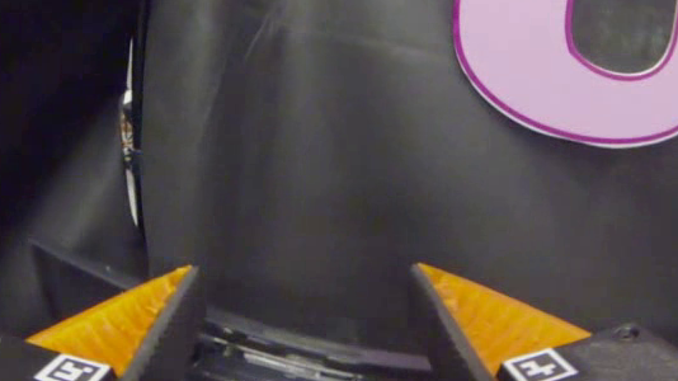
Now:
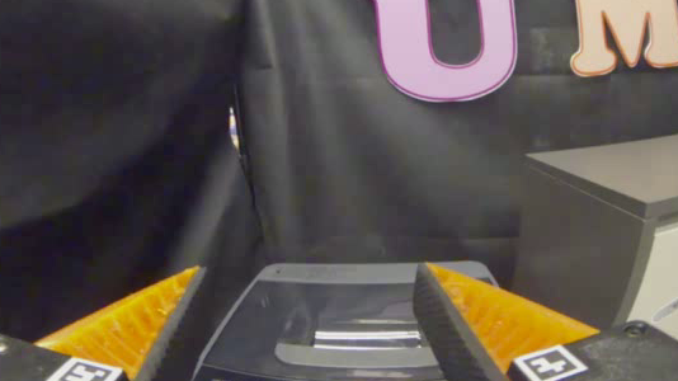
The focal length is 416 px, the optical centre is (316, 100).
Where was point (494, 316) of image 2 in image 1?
on the gripper
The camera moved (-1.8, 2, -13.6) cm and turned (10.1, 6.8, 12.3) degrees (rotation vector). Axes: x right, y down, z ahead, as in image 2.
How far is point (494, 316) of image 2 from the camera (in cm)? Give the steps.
Match in image 1: it moves with the camera, so can't triangulate
Depth ≈ 10.0 cm
